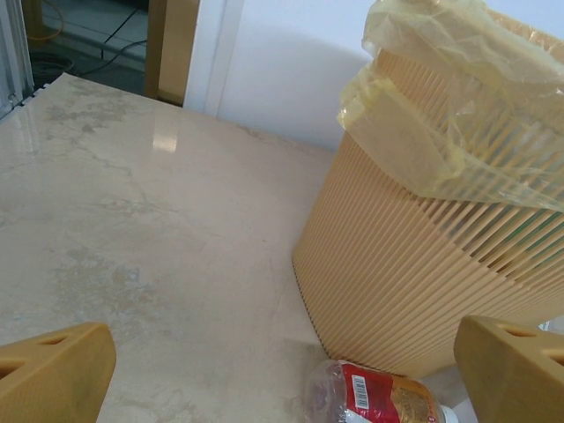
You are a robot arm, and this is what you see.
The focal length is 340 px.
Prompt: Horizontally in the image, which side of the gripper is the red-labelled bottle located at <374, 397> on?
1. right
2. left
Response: 1

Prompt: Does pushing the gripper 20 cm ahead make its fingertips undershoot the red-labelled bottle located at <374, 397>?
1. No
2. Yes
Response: 1

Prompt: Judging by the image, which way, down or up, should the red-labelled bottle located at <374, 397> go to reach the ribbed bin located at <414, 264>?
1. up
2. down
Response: 1

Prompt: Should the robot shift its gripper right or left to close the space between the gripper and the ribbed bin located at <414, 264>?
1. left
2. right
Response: 2

